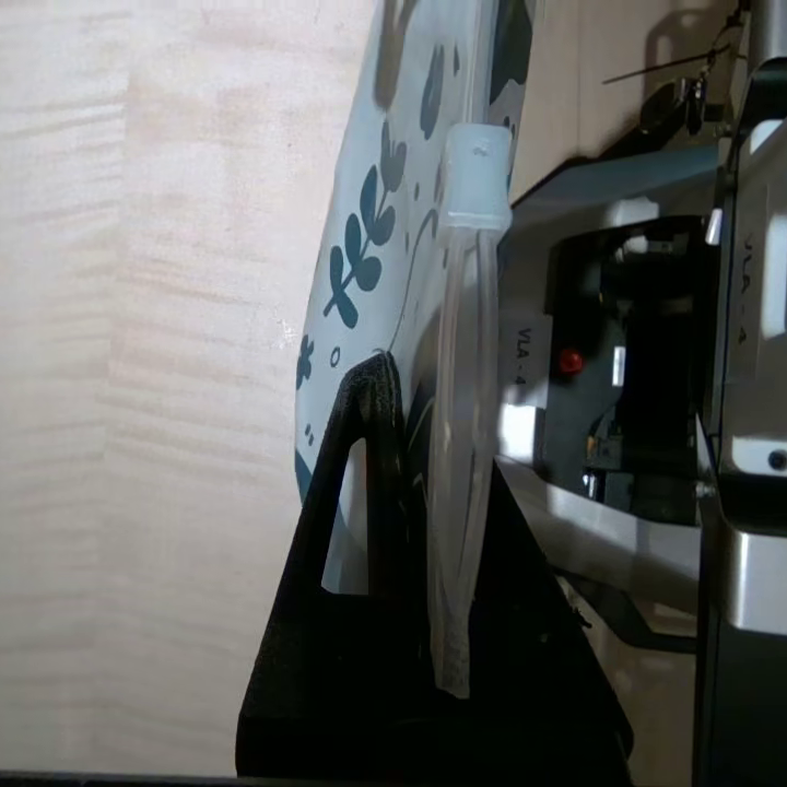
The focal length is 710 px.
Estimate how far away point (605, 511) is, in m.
0.783
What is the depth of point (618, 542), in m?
0.782
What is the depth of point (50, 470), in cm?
30.0
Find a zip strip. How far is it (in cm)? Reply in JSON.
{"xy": [453, 458], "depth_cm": 7.5}
